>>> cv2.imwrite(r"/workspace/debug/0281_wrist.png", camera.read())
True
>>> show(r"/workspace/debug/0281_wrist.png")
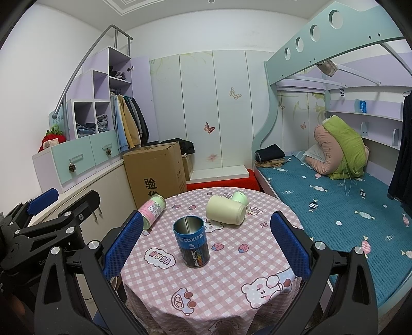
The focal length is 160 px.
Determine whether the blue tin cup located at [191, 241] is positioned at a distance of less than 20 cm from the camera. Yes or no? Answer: no
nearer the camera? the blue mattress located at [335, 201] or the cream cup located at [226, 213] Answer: The cream cup, by the look of it.
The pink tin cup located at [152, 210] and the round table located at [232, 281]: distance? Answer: About 33.5 cm.
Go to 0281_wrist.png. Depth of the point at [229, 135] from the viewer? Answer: Roughly 185.1 cm from the viewpoint.
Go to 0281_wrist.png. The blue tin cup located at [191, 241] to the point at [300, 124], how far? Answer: About 204.1 cm apart.
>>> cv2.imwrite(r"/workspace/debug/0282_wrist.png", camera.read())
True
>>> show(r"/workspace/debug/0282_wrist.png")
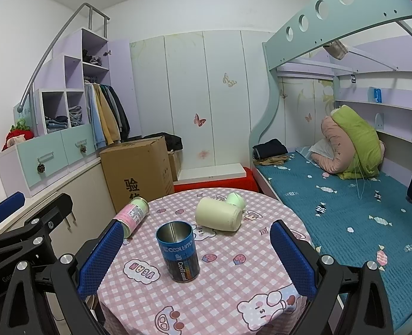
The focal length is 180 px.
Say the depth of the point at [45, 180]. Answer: Roughly 73.7 cm.
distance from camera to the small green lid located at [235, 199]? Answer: Looks like 50.8 cm.
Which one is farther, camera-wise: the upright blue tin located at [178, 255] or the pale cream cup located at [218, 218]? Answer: The pale cream cup is the more distant one.
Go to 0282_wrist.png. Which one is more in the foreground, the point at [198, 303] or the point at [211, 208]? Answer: The point at [198, 303].
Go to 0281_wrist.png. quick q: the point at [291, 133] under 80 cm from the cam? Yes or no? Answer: no
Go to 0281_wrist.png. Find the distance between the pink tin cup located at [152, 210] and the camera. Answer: Close to 49.2 cm.
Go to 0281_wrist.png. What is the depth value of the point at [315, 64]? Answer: 69.4 cm.
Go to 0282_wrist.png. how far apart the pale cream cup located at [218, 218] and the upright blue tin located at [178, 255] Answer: Roughly 17.1 cm.
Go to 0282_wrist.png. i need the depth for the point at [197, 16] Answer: The point at [197, 16] sits about 145.8 cm away.
